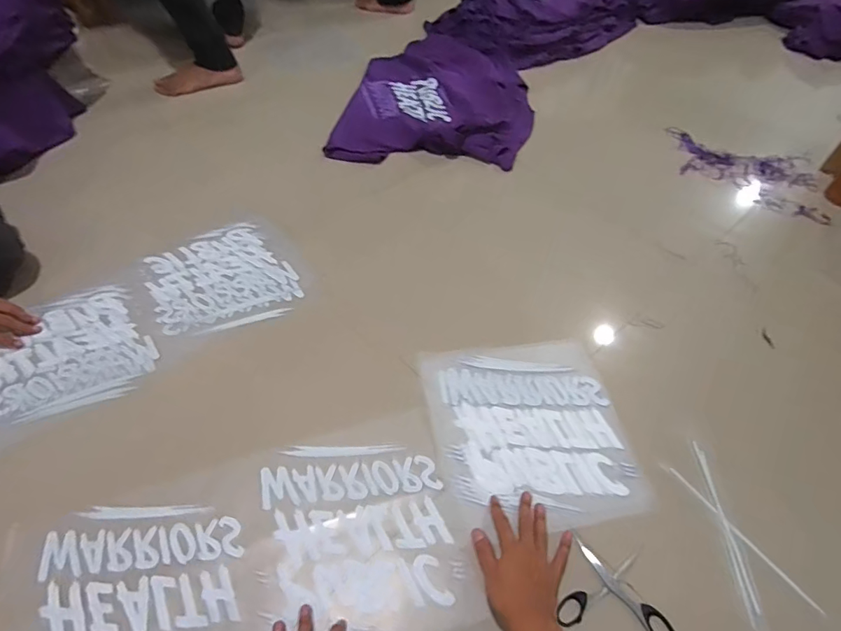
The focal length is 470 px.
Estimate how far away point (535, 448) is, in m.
0.74
